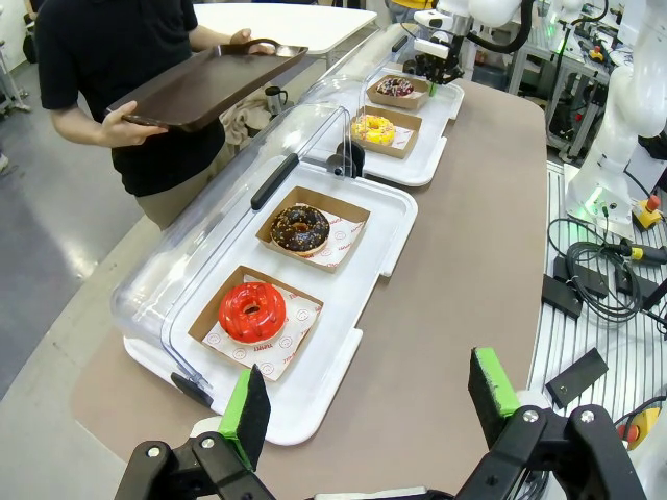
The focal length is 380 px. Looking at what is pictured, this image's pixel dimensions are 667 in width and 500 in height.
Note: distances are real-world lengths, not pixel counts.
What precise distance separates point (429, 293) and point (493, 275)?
0.389 ft

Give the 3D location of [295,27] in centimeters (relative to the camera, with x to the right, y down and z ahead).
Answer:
(-14.5, -90.5, 131.1)

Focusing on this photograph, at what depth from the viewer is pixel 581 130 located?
6.661 ft

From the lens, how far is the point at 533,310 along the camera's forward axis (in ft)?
1.748

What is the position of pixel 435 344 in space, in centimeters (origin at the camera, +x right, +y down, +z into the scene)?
(14.3, 12.4, 50.1)

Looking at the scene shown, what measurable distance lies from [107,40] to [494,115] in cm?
90.9

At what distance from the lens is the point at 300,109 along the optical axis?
529 millimetres

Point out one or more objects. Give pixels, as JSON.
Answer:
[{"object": "dark serving tray", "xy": [210, 84]}]

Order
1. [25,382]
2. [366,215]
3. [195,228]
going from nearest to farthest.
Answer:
[195,228]
[366,215]
[25,382]

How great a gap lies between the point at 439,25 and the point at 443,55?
77mm

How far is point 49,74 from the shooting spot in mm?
519

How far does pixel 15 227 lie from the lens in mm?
1807

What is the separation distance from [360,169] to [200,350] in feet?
1.348

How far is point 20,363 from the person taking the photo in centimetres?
129.5

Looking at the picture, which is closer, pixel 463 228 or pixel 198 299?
pixel 198 299

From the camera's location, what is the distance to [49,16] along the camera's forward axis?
447 millimetres

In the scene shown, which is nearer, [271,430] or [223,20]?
[271,430]

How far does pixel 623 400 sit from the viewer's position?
559mm
